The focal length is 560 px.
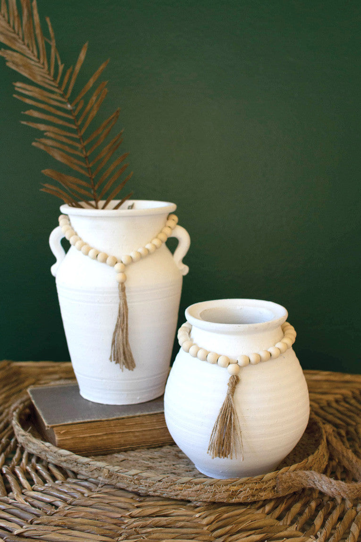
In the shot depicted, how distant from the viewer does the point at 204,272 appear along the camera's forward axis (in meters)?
1.45

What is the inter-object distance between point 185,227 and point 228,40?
1.52 feet

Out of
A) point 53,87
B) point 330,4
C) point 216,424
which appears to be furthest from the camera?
point 330,4

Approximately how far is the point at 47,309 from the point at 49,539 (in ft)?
2.71

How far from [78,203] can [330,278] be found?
72 cm

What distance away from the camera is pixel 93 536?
2.30 ft

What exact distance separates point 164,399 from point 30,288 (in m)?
0.74

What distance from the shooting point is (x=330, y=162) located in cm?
137

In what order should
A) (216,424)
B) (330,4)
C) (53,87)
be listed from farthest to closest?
(330,4) > (53,87) > (216,424)

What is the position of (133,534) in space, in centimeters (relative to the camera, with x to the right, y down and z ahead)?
(-6, 33, 71)

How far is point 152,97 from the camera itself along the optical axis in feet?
4.46

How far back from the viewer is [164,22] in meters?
1.32

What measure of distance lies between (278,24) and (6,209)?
801 millimetres

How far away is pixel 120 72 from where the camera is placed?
1.35m

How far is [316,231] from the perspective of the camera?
4.63ft

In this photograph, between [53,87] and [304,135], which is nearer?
[53,87]

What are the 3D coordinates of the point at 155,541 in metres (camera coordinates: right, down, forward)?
(-0.03, 0.33, 0.69)

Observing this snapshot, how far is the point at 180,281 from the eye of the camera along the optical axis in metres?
1.03

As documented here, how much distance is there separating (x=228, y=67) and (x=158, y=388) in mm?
786

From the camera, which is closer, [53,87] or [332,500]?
[332,500]

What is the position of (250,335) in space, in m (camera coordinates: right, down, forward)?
(0.10, 0.09, 0.76)

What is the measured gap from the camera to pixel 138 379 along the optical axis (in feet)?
3.30

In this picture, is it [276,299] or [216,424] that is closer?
[216,424]
